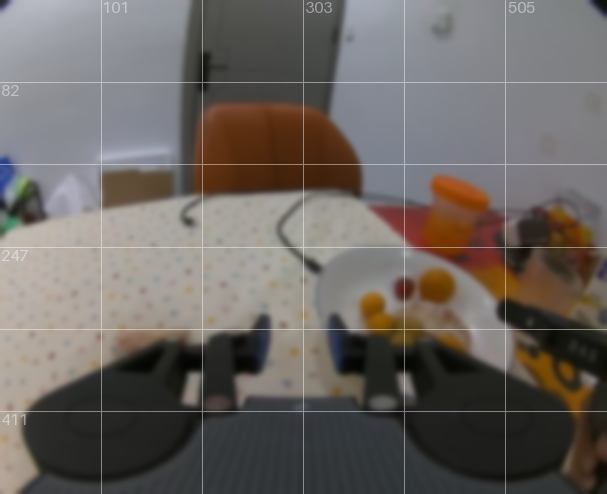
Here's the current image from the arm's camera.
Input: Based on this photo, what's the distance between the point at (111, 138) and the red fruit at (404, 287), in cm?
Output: 168.0 cm.
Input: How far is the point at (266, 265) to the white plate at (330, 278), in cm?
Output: 9.4 cm.
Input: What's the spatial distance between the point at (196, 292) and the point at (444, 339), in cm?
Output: 24.4 cm.
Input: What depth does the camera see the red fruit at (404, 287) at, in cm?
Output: 29.6 cm.
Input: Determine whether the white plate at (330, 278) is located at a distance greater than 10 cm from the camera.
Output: Yes.
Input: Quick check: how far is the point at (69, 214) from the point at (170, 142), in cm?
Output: 71.9 cm.
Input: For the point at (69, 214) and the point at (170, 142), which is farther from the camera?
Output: The point at (170, 142).
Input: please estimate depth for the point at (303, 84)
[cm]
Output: 148.8 cm.
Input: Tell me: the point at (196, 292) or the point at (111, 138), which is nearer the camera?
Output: The point at (196, 292).
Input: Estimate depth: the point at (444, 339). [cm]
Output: 21.4 cm.
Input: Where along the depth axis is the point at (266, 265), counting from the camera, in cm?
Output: 33.5 cm.
